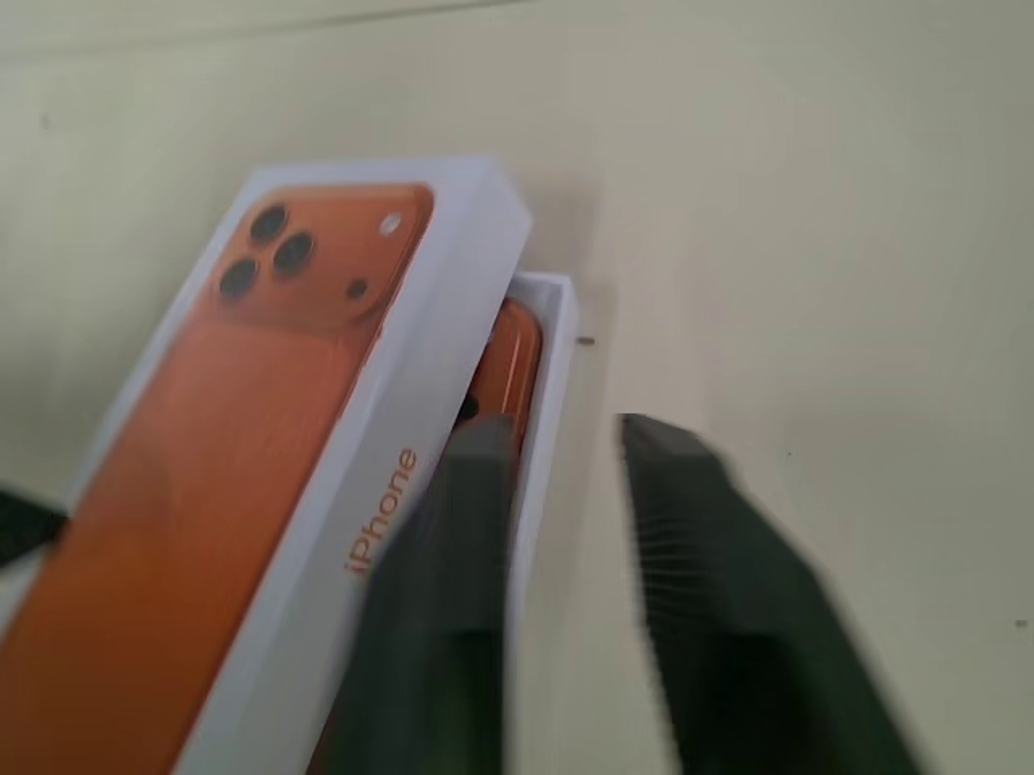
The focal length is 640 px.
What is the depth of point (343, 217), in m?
0.148
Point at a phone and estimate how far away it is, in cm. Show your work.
Location: (501, 388)
Opposite edges: (479, 365), (534, 384)
Span in the image = √((534 - 479)² + (384 - 365)²) = 58 px
True span ≈ 1.3 cm
Depth = focal length × true span / span in the image = 640 × 1.3 / 58 = 14.3 cm
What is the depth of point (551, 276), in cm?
15.4
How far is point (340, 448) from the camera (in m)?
0.120
